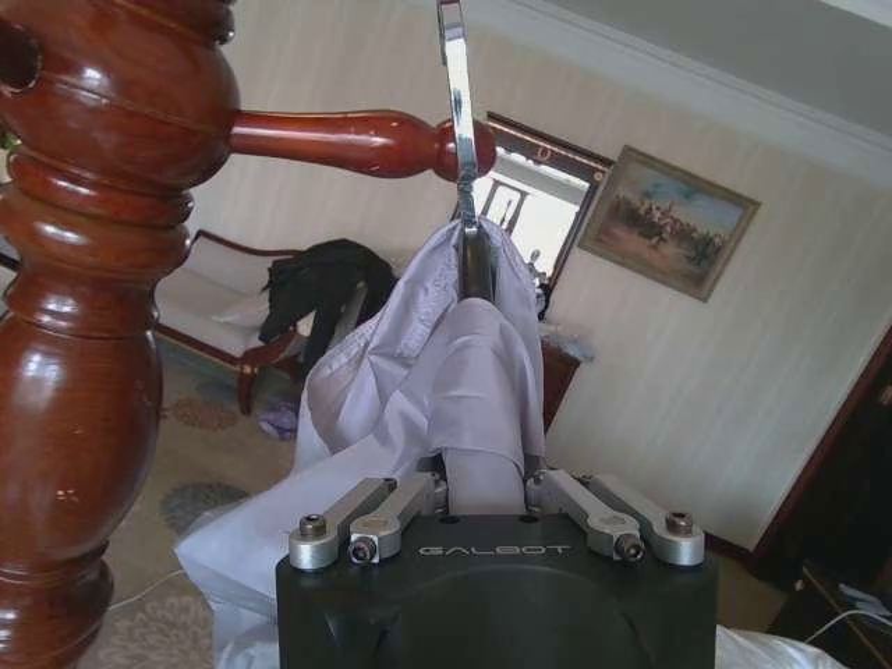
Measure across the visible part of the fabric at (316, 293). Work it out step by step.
True size ≈ 69.4 cm
Edges: (261, 339), (370, 250)
Size in the image = √((370 - 261)² + (339 - 250)²) = 141 px
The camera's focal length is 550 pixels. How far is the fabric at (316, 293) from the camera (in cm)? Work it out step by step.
Distance = focal length × true size / size in the image = 550 × 69.4 / 141 = 270.7 cm
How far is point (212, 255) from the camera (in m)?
3.35
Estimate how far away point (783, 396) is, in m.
3.23
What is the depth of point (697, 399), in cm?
329.3
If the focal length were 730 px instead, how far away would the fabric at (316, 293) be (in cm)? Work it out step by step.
Distance = focal length × true size / size in the image = 730 × 69.4 / 141 = 359.3 cm
